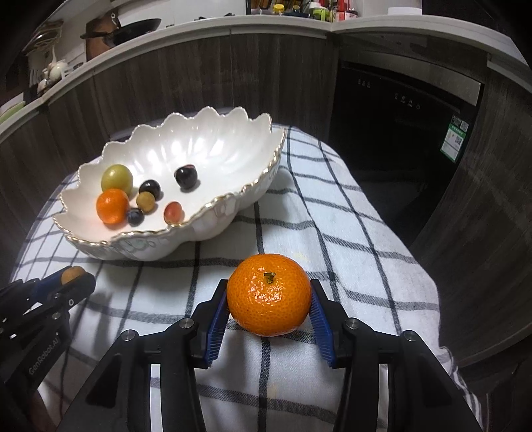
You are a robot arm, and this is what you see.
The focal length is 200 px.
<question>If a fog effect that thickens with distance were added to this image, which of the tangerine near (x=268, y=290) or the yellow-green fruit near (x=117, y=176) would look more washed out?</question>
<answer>the yellow-green fruit</answer>
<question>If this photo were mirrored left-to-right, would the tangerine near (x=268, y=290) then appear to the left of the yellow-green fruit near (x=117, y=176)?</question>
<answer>yes</answer>
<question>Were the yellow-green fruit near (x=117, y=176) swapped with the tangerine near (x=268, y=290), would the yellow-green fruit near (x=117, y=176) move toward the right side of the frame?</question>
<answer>yes</answer>
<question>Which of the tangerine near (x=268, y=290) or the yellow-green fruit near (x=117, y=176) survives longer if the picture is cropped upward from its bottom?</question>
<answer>the yellow-green fruit</answer>
